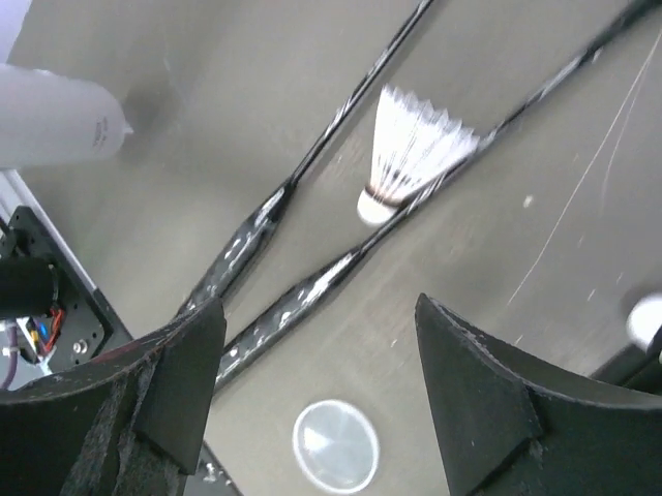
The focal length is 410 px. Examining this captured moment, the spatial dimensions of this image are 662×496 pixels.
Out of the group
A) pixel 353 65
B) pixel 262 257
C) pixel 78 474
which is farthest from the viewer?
pixel 262 257

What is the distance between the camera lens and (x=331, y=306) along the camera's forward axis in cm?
29.7

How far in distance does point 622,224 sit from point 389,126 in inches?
5.51

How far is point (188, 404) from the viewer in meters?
0.109

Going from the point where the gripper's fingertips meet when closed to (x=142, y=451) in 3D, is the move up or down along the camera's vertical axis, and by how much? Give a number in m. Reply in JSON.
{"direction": "down", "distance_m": 0.021}

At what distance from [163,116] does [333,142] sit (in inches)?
6.98

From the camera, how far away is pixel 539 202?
0.239 m

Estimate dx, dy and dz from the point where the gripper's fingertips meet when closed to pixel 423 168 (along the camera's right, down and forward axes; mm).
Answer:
(57, -68, 85)

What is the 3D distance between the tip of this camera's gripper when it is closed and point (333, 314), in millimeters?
150

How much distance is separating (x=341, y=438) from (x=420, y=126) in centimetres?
22.2

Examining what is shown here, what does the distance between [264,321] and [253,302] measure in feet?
0.114

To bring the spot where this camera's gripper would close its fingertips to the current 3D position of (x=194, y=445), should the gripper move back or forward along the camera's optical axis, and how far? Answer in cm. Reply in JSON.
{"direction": "back", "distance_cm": 3.4}

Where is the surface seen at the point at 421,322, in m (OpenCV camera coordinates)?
(0.032, 0.025, 0.144)

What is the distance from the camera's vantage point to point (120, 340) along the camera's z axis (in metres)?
0.396

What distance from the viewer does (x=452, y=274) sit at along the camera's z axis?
26.1cm

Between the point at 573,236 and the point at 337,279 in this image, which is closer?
the point at 573,236

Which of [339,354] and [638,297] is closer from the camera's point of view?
[638,297]

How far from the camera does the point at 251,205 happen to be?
32.7 cm

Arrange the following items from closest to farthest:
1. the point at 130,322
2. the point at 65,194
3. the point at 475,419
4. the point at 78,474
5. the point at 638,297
the point at 78,474, the point at 475,419, the point at 638,297, the point at 130,322, the point at 65,194

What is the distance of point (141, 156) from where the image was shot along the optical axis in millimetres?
382

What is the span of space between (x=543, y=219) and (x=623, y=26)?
0.110m

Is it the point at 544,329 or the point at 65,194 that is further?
the point at 65,194

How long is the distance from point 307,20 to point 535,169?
0.653ft

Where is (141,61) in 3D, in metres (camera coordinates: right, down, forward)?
(-0.181, -0.181, 0.382)

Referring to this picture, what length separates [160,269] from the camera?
372mm

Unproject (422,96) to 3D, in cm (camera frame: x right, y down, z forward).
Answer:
(6.1, -10.3, 26.8)

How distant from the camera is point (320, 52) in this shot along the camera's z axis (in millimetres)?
300
